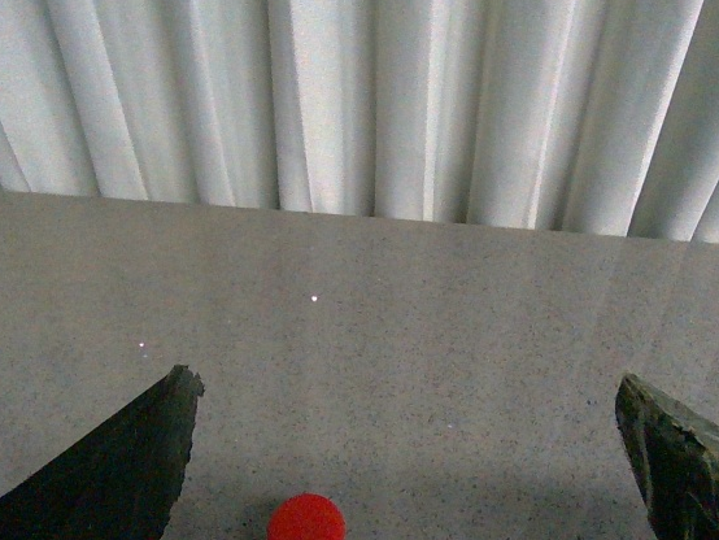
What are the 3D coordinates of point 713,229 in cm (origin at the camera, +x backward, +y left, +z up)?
(-66.0, -45.2, 5.2)

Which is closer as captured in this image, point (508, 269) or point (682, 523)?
point (682, 523)

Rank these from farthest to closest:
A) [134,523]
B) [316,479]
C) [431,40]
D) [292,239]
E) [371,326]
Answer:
[292,239], [431,40], [371,326], [316,479], [134,523]

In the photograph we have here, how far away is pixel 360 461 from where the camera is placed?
14.67 inches

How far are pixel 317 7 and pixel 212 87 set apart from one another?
16.2 cm

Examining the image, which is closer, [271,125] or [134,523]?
[134,523]

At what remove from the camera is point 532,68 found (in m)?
0.580

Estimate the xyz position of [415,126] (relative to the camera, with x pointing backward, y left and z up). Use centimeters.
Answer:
(-63.1, -6.8, 17.4)

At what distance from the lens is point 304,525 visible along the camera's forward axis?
249mm

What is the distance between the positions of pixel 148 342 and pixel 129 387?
0.060 meters

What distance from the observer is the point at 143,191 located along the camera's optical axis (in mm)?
747

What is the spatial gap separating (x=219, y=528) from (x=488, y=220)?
51.1 centimetres

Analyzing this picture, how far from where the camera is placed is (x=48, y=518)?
2.42 inches

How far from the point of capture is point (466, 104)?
2.116ft

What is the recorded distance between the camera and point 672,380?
44.3cm

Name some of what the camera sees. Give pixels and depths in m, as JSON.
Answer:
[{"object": "small push button", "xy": [305, 531], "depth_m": 0.246}]

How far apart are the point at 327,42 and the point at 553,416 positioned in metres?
0.464

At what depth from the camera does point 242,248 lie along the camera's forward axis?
646 mm
